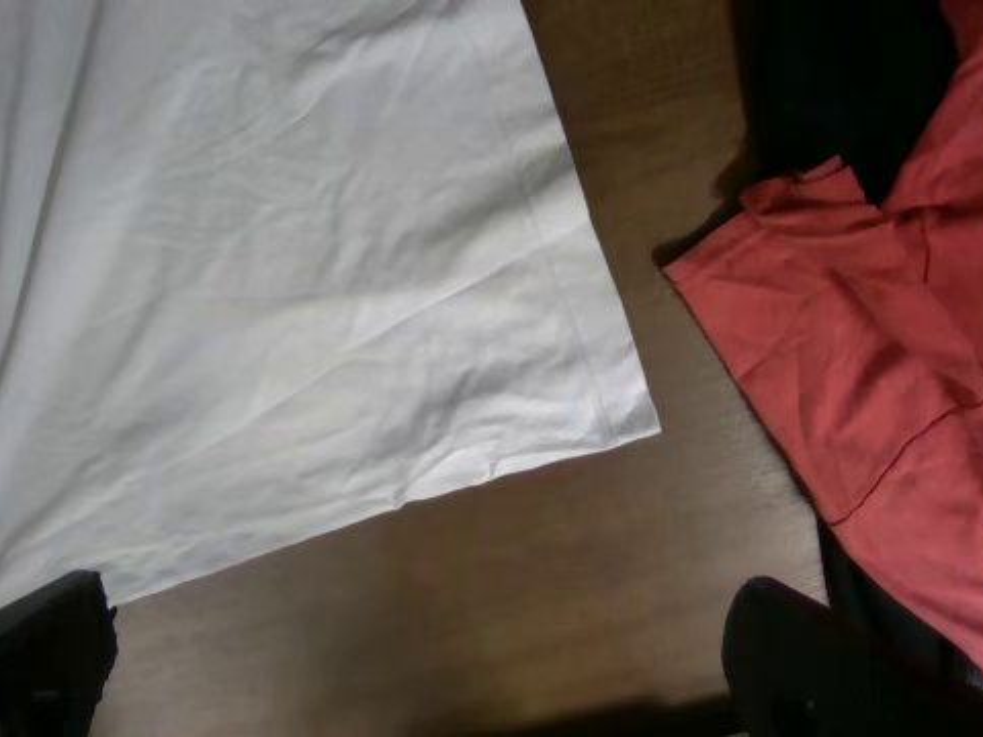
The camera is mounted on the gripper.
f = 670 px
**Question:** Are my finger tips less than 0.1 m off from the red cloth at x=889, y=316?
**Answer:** No

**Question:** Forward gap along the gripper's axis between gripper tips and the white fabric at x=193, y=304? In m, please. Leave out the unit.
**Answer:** 0.270

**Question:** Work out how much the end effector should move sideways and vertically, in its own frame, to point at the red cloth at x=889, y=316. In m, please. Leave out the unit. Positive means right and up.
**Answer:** [0.200, -0.026]

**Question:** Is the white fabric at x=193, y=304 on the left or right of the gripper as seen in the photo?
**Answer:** left

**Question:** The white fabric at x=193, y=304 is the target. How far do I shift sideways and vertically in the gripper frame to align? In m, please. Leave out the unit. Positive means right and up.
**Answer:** [-0.124, -0.048]

